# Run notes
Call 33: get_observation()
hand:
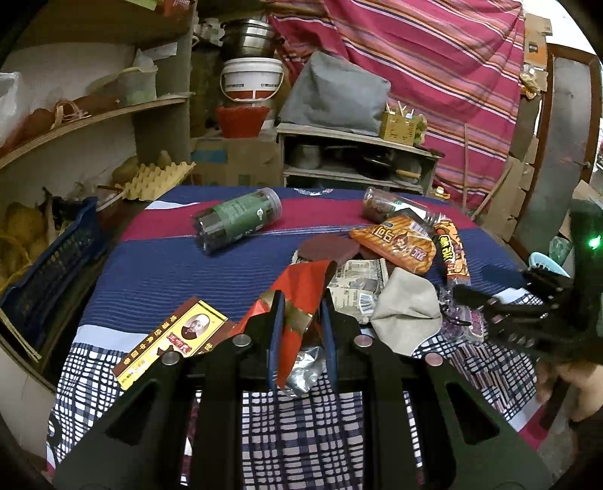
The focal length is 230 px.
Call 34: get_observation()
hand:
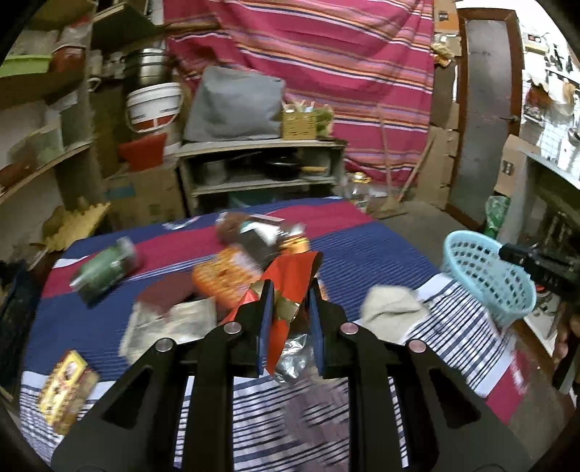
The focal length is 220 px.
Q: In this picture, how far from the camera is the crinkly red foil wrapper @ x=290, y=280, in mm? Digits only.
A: 118
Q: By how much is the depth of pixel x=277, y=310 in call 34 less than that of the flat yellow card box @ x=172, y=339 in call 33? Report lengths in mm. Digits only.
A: 62
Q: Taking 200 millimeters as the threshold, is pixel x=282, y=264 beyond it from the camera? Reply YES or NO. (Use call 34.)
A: NO.
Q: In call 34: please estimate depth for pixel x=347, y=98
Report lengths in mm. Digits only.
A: 1226
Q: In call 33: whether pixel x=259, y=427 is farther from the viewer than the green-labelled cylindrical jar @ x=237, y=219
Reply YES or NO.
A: NO.
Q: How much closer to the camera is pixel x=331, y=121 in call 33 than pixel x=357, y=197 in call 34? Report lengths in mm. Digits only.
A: 377
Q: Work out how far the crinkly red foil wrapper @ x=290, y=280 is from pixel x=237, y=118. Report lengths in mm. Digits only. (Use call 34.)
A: 962
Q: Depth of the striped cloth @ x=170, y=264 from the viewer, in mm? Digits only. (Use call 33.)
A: 274
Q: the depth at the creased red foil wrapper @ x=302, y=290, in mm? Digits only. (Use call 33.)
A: 117
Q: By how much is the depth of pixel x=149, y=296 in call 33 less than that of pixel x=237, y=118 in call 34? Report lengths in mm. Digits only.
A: 664
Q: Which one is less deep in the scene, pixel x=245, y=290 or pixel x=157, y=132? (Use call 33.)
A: pixel x=245, y=290
